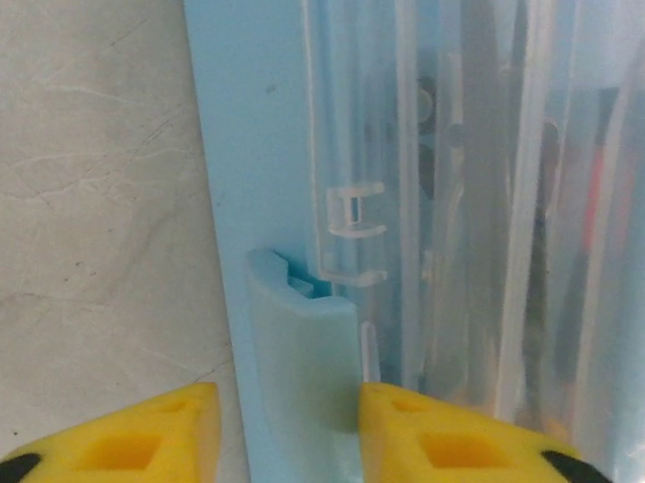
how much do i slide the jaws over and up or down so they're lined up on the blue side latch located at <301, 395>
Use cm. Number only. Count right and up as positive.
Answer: +0.3, +0.4
